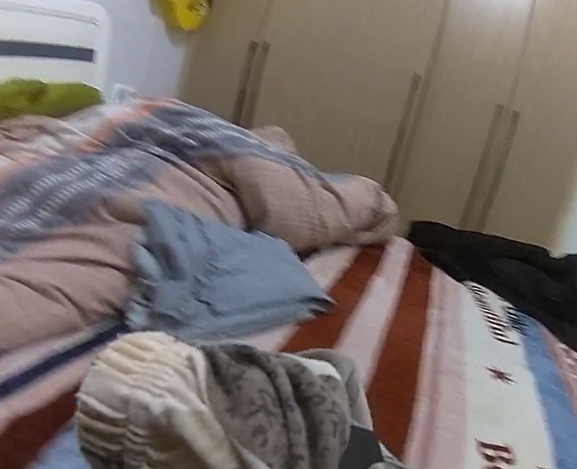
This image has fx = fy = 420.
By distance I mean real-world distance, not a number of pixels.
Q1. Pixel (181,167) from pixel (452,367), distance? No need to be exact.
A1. 23 in.

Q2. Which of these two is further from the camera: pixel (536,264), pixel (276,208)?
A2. Pixel (536,264).

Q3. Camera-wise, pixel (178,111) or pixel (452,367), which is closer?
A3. Pixel (452,367).

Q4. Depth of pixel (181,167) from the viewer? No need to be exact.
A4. 29 in.

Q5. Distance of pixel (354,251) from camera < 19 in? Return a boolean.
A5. False

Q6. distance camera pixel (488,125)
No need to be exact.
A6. 69 in.

